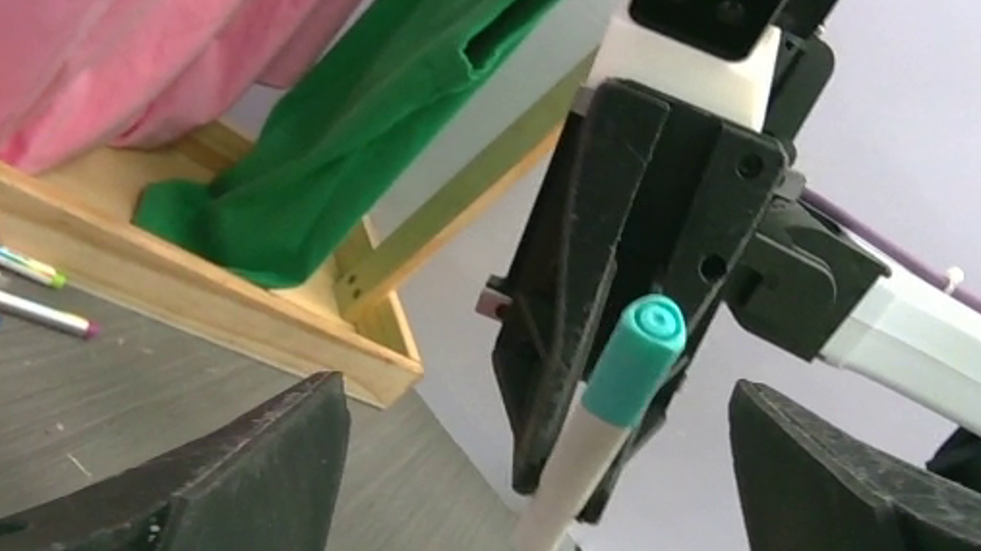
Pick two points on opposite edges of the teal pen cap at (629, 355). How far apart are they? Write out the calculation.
Real span ≈ 1.3 cm
Edges: (606, 344), (666, 375)
Span in pixels = √((666 − 606)² + (375 − 344)²) = 68 px
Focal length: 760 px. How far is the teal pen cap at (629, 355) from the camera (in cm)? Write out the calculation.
Depth = focal length × real span / span in pixels = 760 × 1.3 / 68 = 14.5 cm
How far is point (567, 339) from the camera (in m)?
0.207
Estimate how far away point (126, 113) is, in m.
0.509
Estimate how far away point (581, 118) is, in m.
0.244
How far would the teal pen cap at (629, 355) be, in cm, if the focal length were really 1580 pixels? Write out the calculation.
Depth = focal length × real span / span in pixels = 1580 × 1.3 / 68 = 30.2 cm
